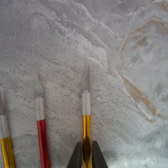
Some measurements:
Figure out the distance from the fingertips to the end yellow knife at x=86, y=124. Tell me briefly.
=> The end yellow knife at x=86, y=124 is 19 millimetres away.
